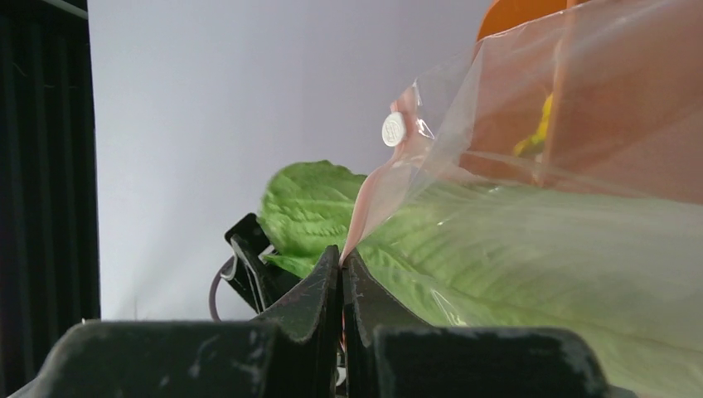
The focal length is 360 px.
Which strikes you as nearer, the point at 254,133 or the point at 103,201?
the point at 254,133

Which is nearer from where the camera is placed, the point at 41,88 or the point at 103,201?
the point at 103,201

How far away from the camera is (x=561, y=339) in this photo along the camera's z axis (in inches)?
1.31

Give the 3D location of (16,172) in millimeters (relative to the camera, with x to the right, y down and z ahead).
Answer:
(-1589, -136, 1682)

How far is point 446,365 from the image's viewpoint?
31mm

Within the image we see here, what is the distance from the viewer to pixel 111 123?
0.797m

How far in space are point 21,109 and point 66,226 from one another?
0.623m

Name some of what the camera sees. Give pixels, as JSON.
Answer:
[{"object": "leaf", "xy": [530, 257]}, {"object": "small white disc", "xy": [393, 128]}]

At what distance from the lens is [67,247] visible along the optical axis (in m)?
1.938

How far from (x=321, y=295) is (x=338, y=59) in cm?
71.0

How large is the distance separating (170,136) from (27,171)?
4.933ft

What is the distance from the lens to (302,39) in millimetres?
727

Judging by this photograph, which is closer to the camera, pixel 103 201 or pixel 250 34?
pixel 250 34

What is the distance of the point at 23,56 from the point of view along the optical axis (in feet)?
5.535

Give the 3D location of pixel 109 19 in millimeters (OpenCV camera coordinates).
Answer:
(-516, -388, 755)

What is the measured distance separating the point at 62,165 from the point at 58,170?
0.118ft

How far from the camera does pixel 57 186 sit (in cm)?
188.8

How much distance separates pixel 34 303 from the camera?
179.9 cm
